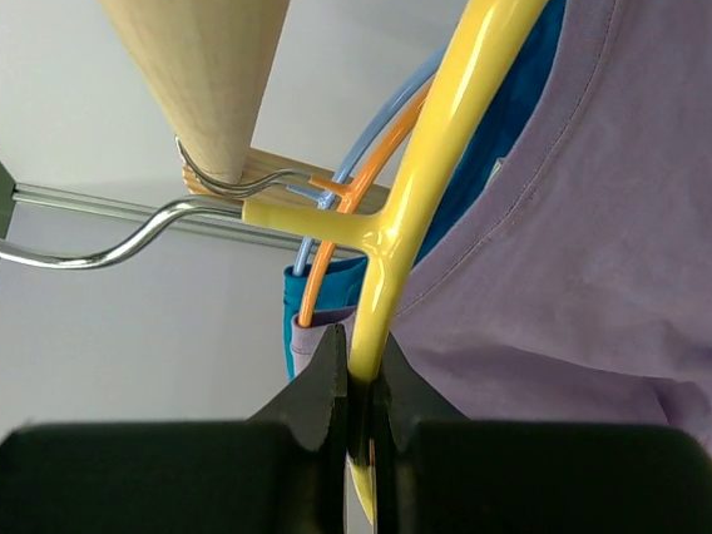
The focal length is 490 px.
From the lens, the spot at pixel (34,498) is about 3.1 cm away.
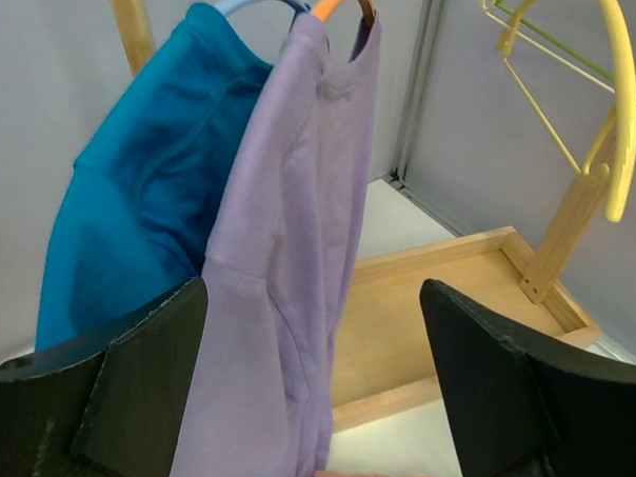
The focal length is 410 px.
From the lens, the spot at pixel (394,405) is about 53.9 cm away.
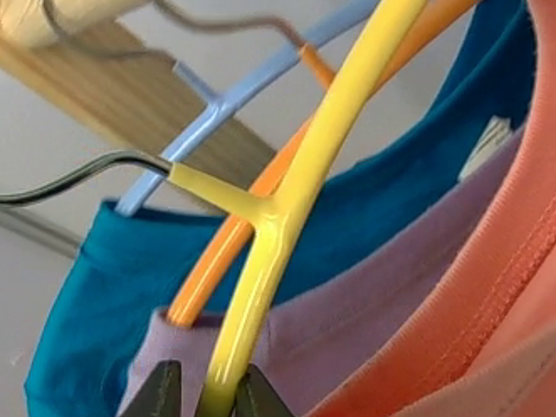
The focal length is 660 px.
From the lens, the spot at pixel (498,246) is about 16.7 cm away.
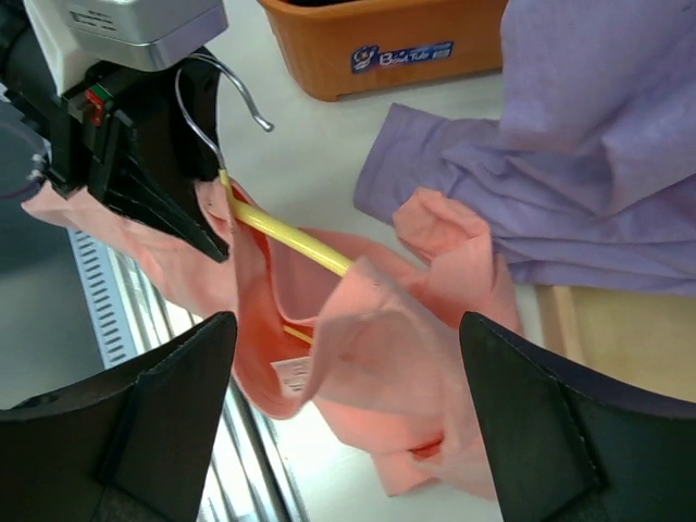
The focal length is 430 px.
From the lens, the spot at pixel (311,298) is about 26.9 cm away.
